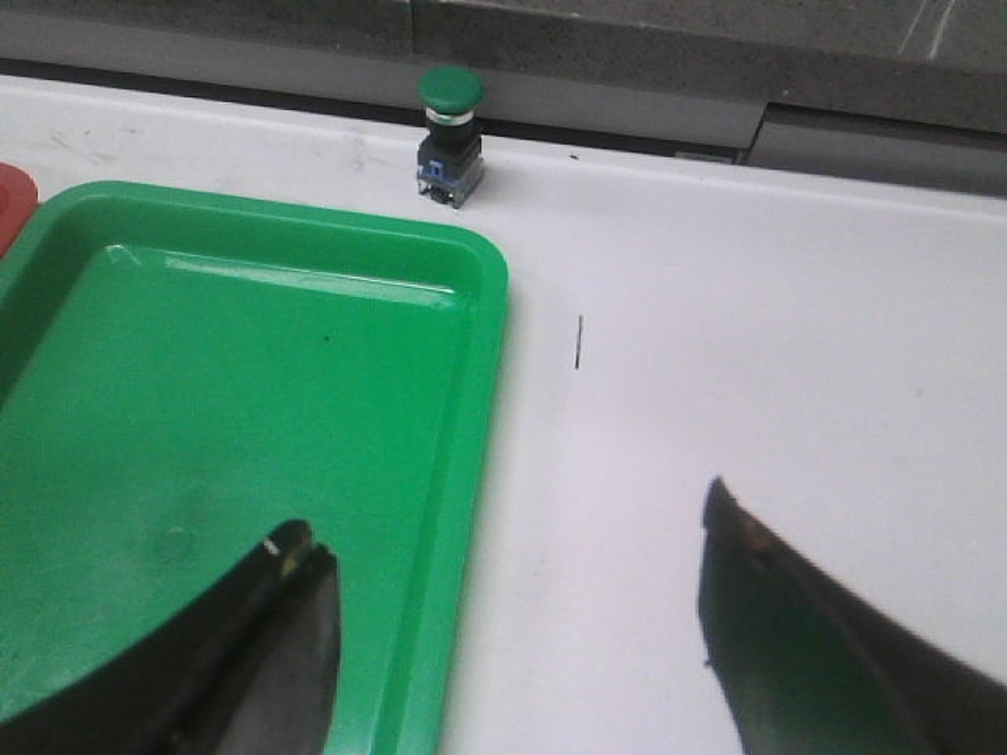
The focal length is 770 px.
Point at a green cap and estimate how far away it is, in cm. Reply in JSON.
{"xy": [449, 90], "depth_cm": 43.9}
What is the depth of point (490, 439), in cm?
39.1
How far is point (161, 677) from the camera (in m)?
0.073
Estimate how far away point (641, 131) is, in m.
0.528
